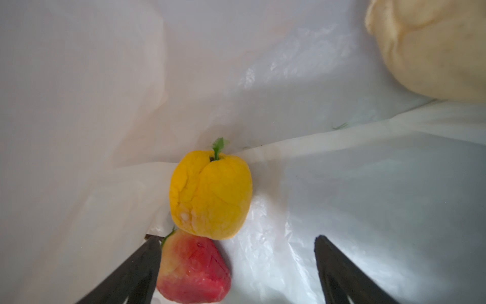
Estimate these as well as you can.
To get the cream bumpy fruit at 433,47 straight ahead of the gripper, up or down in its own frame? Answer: up
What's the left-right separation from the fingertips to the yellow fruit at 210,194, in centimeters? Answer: left by 1.6 centimeters
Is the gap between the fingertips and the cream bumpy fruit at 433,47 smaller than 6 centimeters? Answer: no
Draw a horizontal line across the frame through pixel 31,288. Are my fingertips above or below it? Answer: above
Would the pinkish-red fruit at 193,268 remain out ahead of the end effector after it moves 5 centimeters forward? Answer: no
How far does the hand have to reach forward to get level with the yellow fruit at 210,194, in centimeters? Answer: 2.3 centimeters
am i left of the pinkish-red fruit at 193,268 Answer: no
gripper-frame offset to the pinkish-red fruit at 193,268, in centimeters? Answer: left by 3.6 centimeters, down by 6.1 centimeters, forward by 2.3 centimeters
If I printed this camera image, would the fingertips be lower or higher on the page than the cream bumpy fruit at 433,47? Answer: lower
